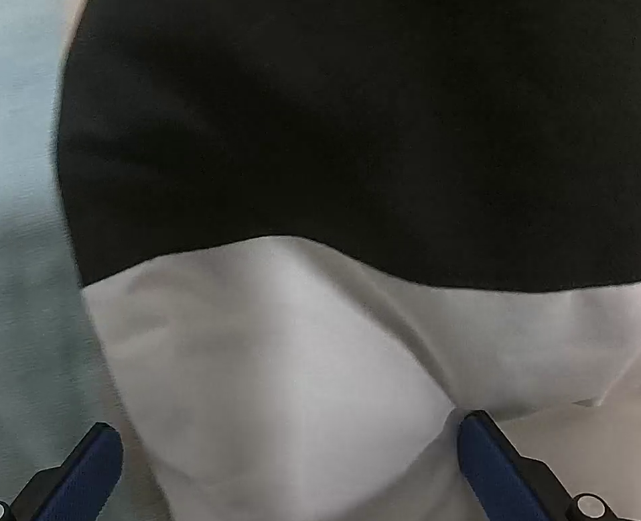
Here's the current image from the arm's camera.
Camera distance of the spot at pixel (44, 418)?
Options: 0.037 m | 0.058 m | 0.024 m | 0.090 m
0.090 m
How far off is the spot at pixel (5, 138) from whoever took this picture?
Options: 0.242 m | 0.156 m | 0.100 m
0.100 m
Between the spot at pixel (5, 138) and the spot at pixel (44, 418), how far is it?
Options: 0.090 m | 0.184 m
0.090 m
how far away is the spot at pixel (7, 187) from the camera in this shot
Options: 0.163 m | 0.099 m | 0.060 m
0.099 m
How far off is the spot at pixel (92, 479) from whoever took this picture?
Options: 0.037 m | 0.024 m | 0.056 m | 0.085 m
0.085 m
